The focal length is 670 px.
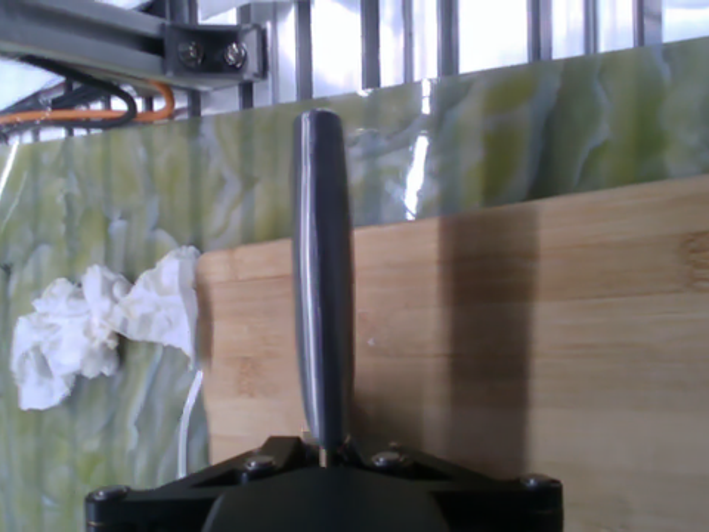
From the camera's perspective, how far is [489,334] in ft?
0.87

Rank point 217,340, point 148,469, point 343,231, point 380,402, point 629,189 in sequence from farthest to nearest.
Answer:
point 148,469 > point 217,340 > point 380,402 > point 629,189 > point 343,231

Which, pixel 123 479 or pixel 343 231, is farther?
pixel 123 479

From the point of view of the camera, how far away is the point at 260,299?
33.0 centimetres

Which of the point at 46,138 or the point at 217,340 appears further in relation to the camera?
the point at 46,138

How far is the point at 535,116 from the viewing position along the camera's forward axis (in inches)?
10.59

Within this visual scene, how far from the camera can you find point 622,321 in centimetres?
23.7

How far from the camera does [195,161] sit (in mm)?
378

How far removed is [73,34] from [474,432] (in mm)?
245

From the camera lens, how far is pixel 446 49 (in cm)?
29.1

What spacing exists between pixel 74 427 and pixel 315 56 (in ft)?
0.97

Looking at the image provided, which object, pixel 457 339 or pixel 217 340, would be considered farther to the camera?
pixel 217 340

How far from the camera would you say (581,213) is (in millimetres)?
244

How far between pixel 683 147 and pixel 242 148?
0.697 feet

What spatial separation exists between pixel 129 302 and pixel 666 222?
11.25 inches

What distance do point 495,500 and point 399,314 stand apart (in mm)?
168

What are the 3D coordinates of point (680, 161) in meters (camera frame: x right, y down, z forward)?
(0.115, -0.037, 0.241)

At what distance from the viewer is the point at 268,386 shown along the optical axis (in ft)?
1.08

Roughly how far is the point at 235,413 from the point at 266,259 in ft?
0.27

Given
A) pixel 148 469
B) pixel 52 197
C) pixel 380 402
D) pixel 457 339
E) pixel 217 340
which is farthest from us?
pixel 52 197

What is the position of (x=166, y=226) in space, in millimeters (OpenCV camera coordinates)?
(-112, -23, 392)

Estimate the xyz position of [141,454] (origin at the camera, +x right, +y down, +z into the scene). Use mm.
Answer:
(-131, 116, 409)

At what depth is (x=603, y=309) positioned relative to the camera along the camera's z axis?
241 millimetres
